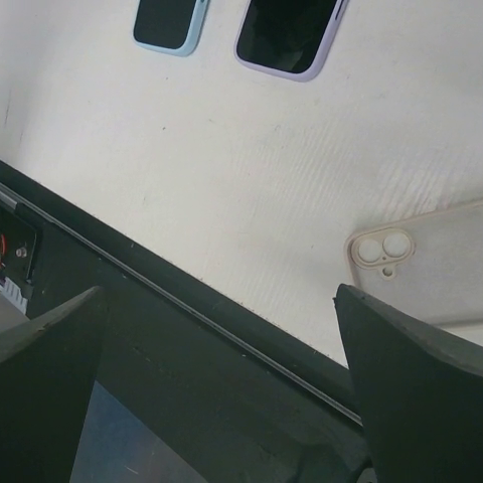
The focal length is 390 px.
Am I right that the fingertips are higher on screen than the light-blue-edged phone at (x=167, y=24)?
no
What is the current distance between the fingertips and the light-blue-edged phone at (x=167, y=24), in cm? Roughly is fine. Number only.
29
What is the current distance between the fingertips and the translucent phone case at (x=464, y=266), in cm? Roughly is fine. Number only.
18
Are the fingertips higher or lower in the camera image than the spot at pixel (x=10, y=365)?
higher
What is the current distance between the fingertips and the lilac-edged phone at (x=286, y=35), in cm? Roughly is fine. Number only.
22
